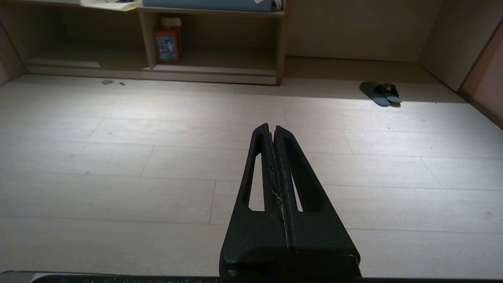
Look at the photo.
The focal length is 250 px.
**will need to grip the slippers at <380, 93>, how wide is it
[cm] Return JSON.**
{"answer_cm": 22.0}

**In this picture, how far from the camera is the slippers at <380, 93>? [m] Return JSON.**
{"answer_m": 1.580}

